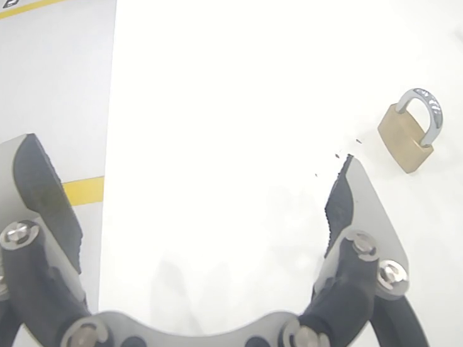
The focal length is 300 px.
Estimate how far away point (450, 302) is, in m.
0.181
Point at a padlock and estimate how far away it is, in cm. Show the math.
Location: (405, 139)
Edges: (393, 104), (433, 150)
Span in the image = sqrt((433 - 393)^2 + (150 - 104)^2) = 61 px
Physical span ≈ 4.2 cm
Distance = focal length * physical span / span in the image = 300 * 4.2 / 61 = 20.7 cm
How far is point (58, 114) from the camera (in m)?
1.316
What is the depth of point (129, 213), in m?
0.256
